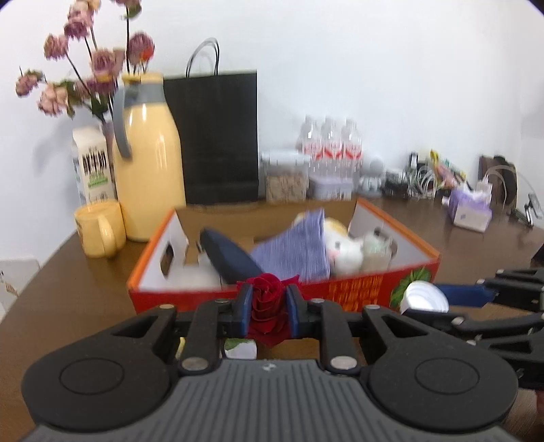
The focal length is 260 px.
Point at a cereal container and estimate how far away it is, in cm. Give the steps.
Location: (284, 168)
Opposite edges: (264, 176), (307, 176)
Size in pixels = 307 - 264 = 43 px
Physical size ≈ 10.4 cm
Depth = focal length · physical size / size in pixels = 260 · 10.4 / 43 = 62.9 cm
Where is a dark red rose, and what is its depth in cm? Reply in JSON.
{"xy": [269, 324], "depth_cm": 12.9}
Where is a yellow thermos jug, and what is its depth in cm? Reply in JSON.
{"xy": [148, 169], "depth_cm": 40.0}
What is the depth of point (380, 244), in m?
0.311
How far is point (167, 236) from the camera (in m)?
0.330
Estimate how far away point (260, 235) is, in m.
0.444
